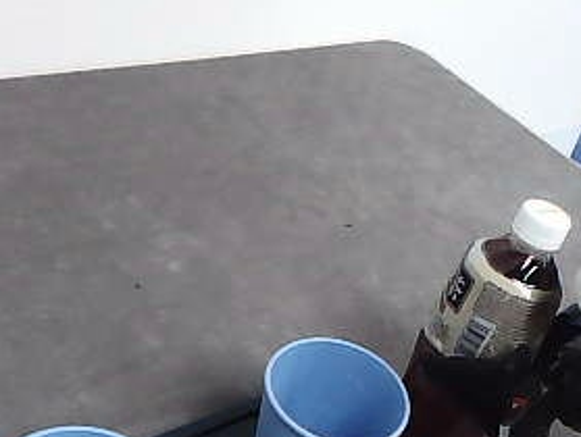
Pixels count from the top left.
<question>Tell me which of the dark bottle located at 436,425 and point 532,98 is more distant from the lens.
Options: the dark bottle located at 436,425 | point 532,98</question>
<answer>point 532,98</answer>
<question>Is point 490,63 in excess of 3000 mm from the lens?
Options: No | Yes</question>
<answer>No</answer>
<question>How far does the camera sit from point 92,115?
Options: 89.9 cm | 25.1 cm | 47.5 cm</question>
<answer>89.9 cm</answer>
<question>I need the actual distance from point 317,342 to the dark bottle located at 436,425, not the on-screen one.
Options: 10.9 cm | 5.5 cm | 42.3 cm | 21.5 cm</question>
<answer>10.9 cm</answer>
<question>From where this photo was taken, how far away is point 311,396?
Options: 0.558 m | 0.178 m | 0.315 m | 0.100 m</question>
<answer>0.558 m</answer>
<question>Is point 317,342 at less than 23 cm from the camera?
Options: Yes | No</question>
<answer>No</answer>
